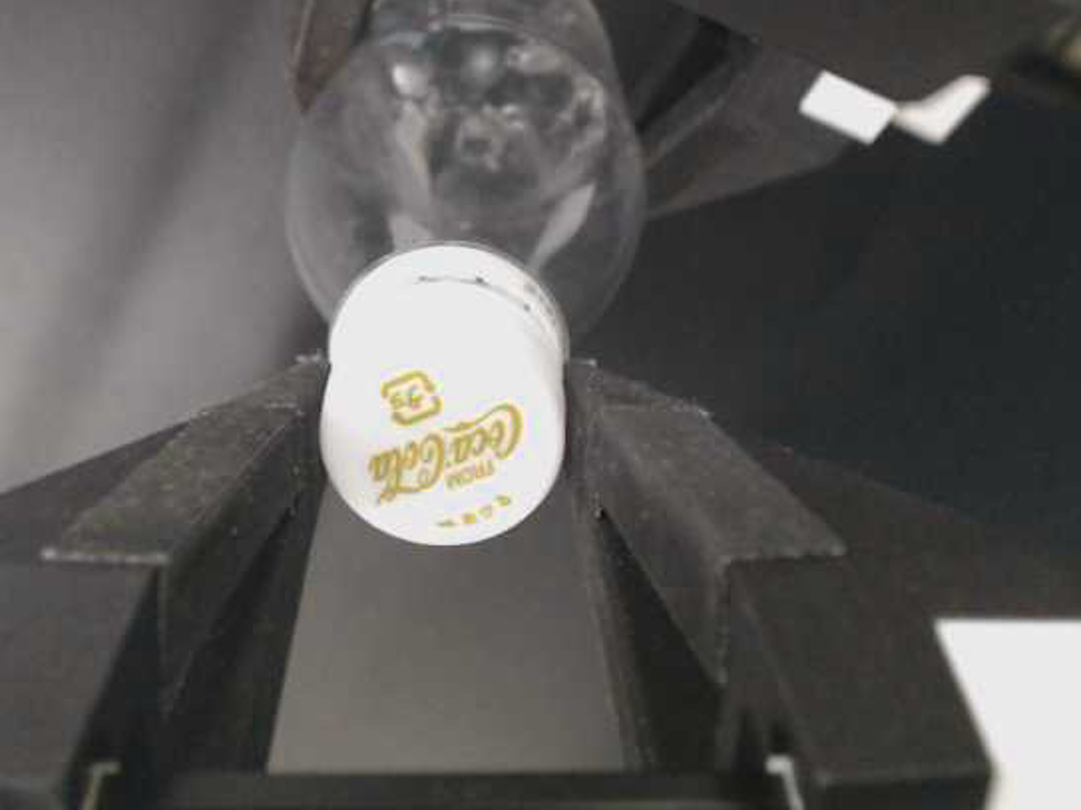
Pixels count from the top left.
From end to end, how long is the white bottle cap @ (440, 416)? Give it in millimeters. It's 38 mm long.
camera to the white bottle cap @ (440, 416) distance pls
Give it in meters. The white bottle cap @ (440, 416) sits about 0.148 m away.
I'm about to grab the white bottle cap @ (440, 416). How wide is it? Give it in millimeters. Something like 27 mm.
